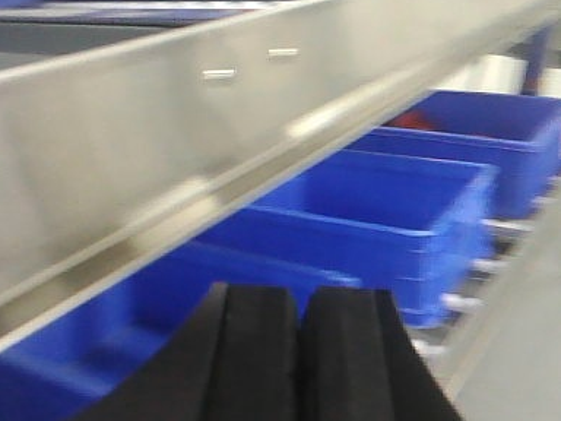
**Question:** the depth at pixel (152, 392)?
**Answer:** 8.8 cm

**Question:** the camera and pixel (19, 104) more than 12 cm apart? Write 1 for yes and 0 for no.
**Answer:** 1

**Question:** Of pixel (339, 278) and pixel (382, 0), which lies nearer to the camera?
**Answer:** pixel (382, 0)

